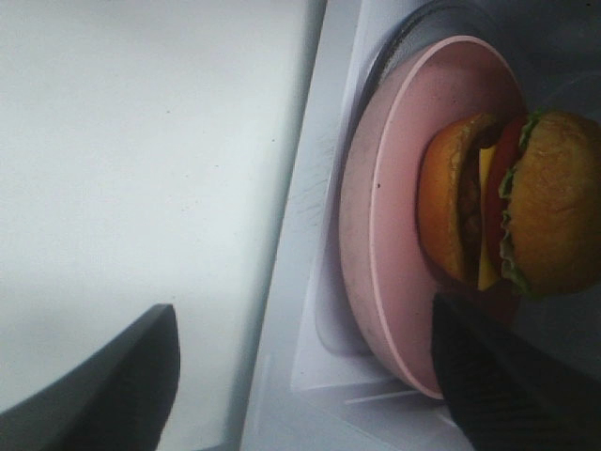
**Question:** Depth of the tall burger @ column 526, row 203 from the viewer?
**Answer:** 22.6 cm

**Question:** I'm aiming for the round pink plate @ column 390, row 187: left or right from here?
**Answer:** Right

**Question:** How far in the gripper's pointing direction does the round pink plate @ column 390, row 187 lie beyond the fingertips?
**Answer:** 15.0 cm

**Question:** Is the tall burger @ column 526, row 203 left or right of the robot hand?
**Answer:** Right

